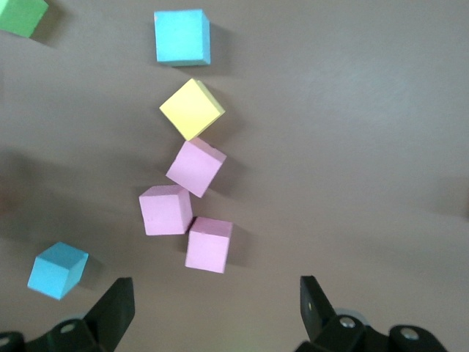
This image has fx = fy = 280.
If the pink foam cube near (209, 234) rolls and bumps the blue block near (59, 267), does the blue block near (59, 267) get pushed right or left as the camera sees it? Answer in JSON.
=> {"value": "left"}
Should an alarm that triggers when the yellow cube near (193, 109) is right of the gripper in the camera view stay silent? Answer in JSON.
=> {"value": "yes"}
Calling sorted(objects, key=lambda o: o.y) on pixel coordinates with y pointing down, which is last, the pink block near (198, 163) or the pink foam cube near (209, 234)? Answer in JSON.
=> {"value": "the pink foam cube"}
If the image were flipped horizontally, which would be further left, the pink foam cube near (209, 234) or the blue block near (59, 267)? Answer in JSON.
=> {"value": "the pink foam cube"}
